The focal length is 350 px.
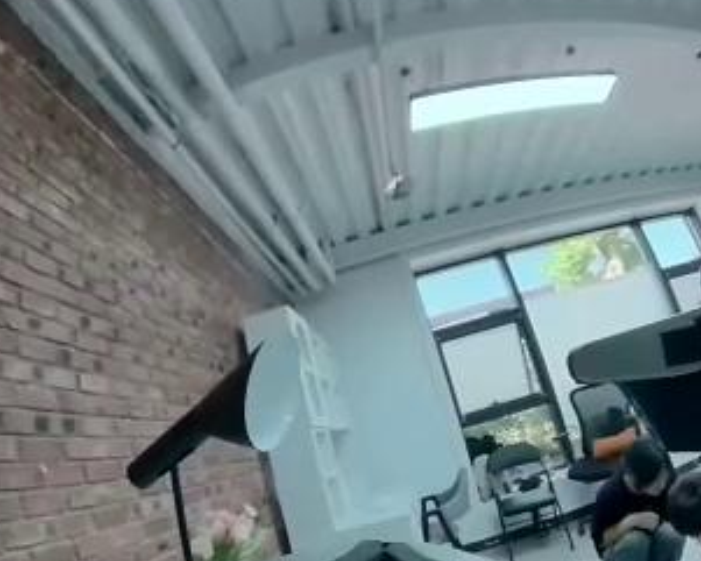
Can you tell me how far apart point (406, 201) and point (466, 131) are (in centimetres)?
81.3

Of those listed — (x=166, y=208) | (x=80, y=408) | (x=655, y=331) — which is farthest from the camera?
(x=166, y=208)

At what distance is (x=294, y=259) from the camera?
2664 mm

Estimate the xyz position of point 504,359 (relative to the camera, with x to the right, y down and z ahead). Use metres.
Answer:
(1.441, 0.703, 3.054)

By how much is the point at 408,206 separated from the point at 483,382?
1746 millimetres

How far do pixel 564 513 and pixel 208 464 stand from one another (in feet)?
8.63

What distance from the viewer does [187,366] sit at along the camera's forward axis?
1332 mm

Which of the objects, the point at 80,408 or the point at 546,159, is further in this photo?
the point at 546,159

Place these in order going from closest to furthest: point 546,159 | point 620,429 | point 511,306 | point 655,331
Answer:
point 655,331 < point 620,429 < point 546,159 < point 511,306

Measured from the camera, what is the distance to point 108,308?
3.303ft

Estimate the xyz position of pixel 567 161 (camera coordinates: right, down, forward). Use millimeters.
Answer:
(1917, -1160, 2915)

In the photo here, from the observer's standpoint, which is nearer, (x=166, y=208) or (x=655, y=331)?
(x=655, y=331)

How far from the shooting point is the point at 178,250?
158.9 centimetres

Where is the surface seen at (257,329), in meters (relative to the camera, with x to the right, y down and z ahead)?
(-0.501, 0.251, 1.860)

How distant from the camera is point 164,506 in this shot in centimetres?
87.1

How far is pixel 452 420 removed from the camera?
2.63 meters

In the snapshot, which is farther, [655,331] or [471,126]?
[471,126]

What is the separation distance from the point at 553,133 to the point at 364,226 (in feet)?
5.85

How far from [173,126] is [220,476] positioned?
5.109ft

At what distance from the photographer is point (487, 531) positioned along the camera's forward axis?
2.07m

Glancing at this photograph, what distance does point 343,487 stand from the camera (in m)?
1.71

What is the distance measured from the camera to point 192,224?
182.5cm

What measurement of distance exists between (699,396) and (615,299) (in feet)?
12.64
